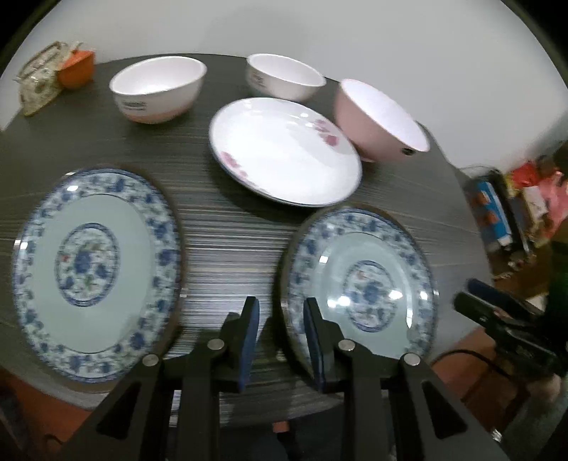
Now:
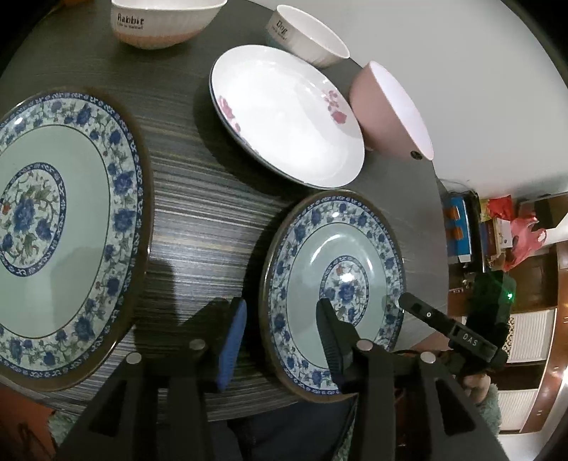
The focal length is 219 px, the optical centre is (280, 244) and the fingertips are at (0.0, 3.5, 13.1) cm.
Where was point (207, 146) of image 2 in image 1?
[223, 194]
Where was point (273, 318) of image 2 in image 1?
[296, 321]
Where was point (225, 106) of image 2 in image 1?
[229, 159]
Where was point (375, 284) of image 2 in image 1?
[400, 282]
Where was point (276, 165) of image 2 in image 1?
[282, 196]
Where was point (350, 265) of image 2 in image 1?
[371, 268]
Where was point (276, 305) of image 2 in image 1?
[298, 310]
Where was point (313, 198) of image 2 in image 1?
[316, 215]
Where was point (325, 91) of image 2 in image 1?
[312, 121]
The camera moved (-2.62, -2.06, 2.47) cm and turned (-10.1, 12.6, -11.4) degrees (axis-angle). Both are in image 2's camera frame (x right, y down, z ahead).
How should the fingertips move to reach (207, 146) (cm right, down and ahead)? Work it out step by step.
Same point in image 1: (223, 194)
Lens distortion: too large to triangulate
Depth by eye ≈ 14.4 cm
Right of the camera ≈ -5.4 cm
Down from the camera ≈ -7.2 cm
Offset = (right, down, depth) - fingertips = (-5.4, -7.2, 14.4) - (0.0, 3.5, 13.1) = (-5.4, -10.7, 1.3) cm
Would the fingertips close on that exact spot? no
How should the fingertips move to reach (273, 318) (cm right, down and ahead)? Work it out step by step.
Same point in image 1: (296, 321)
Lens distortion: small
Without the rotation = (296, 321) rotated by (10.1, -12.6, 11.4) degrees = (237, 277)
Shift in y = 277 - 318 = -41 px
Pixels from centre = 277 - 244 = 33 px
Depth = (focal length * move down - pixels from centre * move ahead) / shift = (219 * (-2.06) - 33 * 2.47) / (-41) = (-451.14 - 81.51) / (-41) = -532.65 / (-41) = 13.0 cm
Right of the camera ≈ -0.5 cm
Down from the camera ≈ 4.6 cm
Offset = (right, down, depth) - fingertips = (-0.5, 4.6, 13.0) - (0.0, 3.5, 13.1) = (-0.5, 1.1, -0.1) cm
Would the fingertips close on that exact spot? maybe
